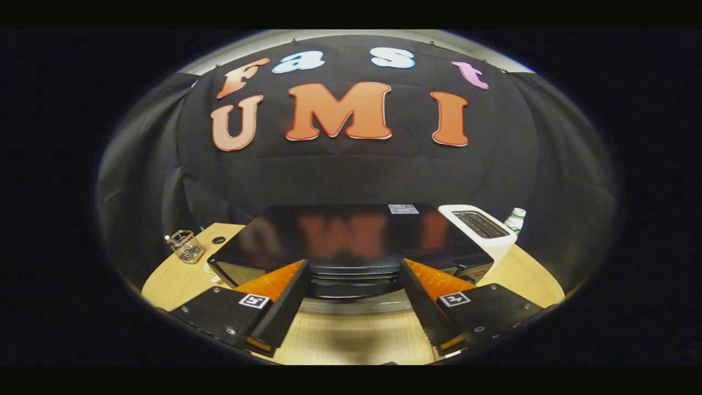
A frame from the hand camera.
Question: How much farther away does the surface at (209, 162) sit than the white slot toaster at (486, 230), in cm?
Answer: 32.6 cm

Question: The surface at (207, 151) is less than 100 cm from camera, true? Write 1 for yes and 0 for no.
Answer: 1

Question: What's the camera depth reading for the surface at (468, 170), in cm?
Answer: 62.8 cm

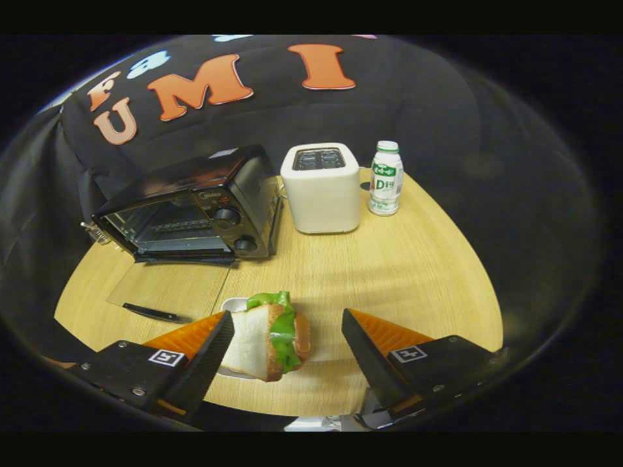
Question: How much farther away does the surface at (384, 96) sit than the surface at (166, 184), in cm?
Answer: 24.4 cm

Question: The surface at (268, 233) is less than 50 cm from camera, true? Write 1 for yes and 0 for no.
Answer: 1

Question: What's the camera depth reading for the surface at (436, 313), in cm?
Answer: 24.7 cm

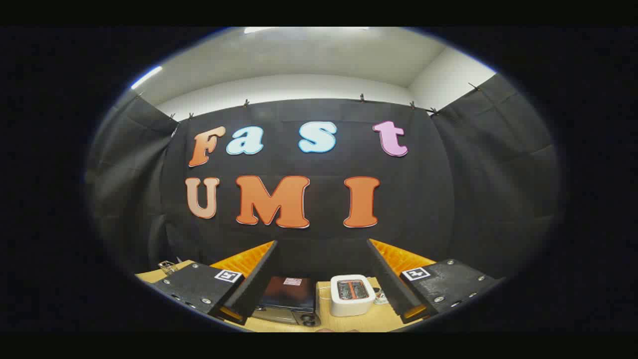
Question: How much farther away does the surface at (239, 156) sit than the white two-slot toaster at (351, 295), in cm?
Answer: 44.0 cm

Question: The surface at (308, 221) is less than 200 cm from camera, true? Write 1 for yes and 0 for no.
Answer: 1

Question: What's the camera depth reading for the surface at (219, 132), in cm?
Answer: 85.3 cm

